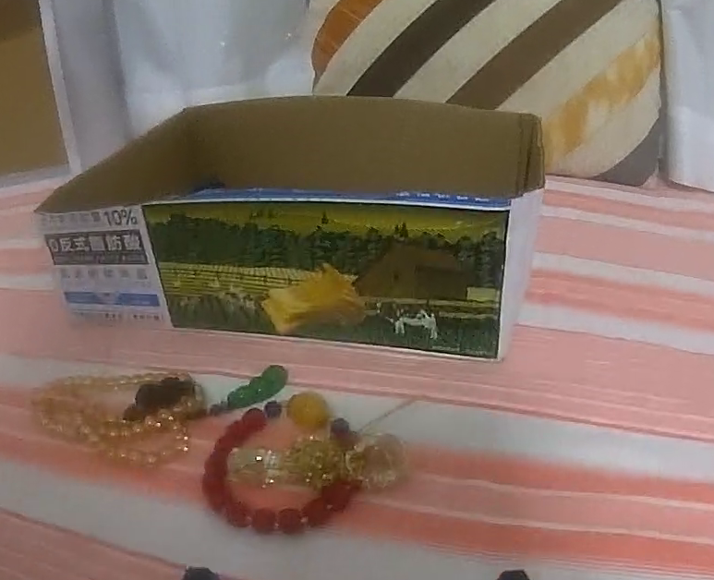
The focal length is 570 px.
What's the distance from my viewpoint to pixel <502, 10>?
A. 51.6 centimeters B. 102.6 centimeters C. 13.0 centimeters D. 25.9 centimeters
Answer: A.
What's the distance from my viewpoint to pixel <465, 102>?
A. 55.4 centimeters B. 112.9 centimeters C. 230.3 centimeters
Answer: A.
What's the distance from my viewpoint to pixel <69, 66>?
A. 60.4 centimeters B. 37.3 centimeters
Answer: A.
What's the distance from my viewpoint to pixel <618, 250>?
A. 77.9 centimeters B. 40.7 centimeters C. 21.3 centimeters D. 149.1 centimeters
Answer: B.
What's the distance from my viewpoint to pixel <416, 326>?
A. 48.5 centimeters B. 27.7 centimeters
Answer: B.
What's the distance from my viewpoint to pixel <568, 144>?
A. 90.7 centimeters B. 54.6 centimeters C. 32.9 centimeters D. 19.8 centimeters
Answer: B.
